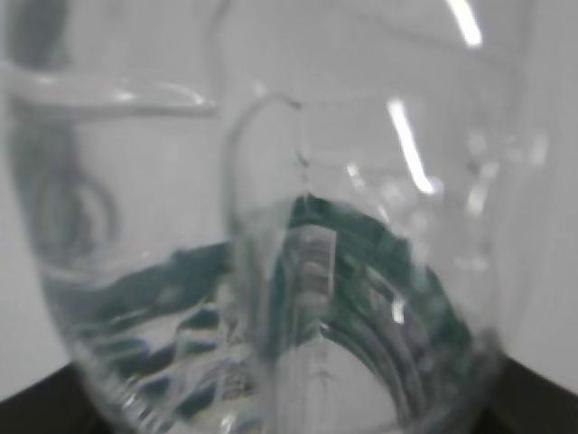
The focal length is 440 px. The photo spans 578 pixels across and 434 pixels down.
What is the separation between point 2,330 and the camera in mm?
245

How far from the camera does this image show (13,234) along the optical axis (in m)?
0.259

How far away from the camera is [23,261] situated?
26.6 centimetres

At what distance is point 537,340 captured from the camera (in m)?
0.235
